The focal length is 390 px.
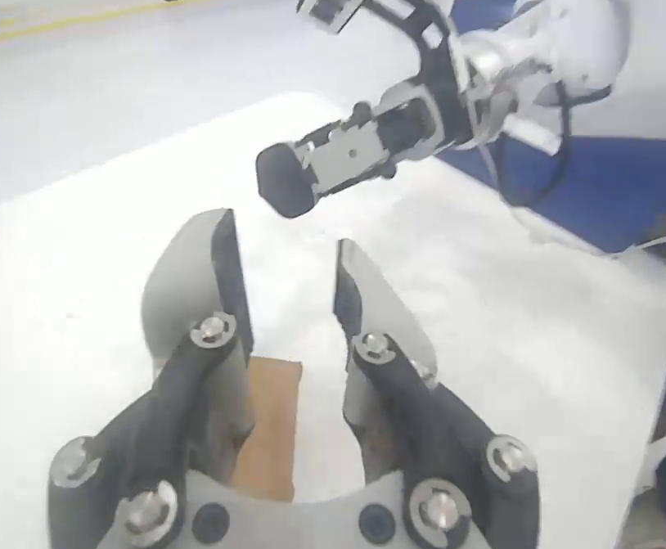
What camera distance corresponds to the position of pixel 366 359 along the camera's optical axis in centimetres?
9.0

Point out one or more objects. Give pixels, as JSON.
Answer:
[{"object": "carton", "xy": [268, 426]}]

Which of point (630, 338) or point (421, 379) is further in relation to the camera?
point (630, 338)

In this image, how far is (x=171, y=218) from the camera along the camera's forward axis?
0.403 meters

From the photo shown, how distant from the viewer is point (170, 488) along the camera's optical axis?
2.38 inches

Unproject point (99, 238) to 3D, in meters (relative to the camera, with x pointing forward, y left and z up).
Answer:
(0.371, 0.234, 0.036)

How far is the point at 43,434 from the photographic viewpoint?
257 mm

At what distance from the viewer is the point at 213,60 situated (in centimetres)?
211.4

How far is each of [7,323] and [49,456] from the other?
4.93 inches

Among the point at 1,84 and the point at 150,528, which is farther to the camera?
the point at 1,84

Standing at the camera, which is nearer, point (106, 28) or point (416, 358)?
point (416, 358)

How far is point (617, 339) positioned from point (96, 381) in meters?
0.469

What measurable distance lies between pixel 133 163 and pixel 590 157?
0.606 metres

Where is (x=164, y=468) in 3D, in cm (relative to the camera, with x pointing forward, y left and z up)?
(6.4, 2.8, -3.3)

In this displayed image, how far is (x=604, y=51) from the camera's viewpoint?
0.807ft

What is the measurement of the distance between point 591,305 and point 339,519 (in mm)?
445

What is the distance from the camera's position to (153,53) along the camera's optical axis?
2086mm

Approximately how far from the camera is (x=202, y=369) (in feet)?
0.266
